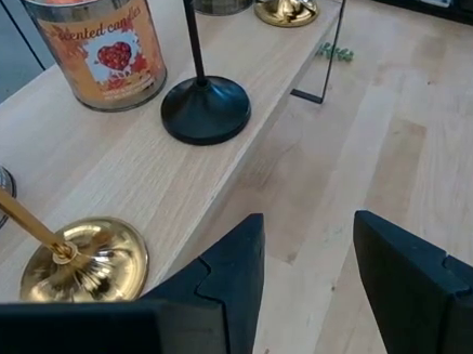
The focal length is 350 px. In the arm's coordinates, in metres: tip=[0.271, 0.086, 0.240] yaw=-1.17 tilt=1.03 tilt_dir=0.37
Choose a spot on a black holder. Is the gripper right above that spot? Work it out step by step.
Black holder: at (205, 106)
Going straight down, the gripper lands: below the image
Error right in the image ≈ -0.058 m
Error up in the image ≈ 0.135 m
Image right, in the arm's axes = (cos(yaw), sin(yaw)) = (cos(-1.17), sin(-1.17)) = (0.390, -0.921)
Image up, in the arm's axes = (-sin(yaw), cos(yaw)) = (0.921, 0.390)
Move = error right × image right + error up × image up = -0.058 × (0.390, -0.921) + 0.135 × (0.921, 0.390) = (0.102, 0.106) m
Goal = tip + move = (0.271, 0.086) + (0.102, 0.106) = (0.373, 0.192) m
Length of the move = √(0.102² + 0.106²) = 0.147 m
Lined up (within 0.02 m)? 0.147 ≥ 0.02, so no
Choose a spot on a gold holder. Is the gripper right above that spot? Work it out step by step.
Gold holder: at (287, 8)
Going straight down, the gripper lands: below the image
Error right in the image ≈ 0.004 m
Error up in the image ≈ 0.285 m
Image right, in the arm's axes = (cos(yaw), sin(yaw)) = (cos(-1.17), sin(-1.17)) = (0.390, -0.921)
Image up, in the arm's axes = (-sin(yaw), cos(yaw)) = (0.921, 0.390)
Move = error right × image right + error up × image up = 0.004 × (0.390, -0.921) + 0.285 × (0.921, 0.390) = (0.264, 0.107) m
Goal = tip + move = (0.271, 0.086) + (0.264, 0.107) = (0.535, 0.193) m
Length of the move = √(0.264² + 0.107²) = 0.285 m
Lined up (within 0.02 m)? 0.285 ≥ 0.02, so no
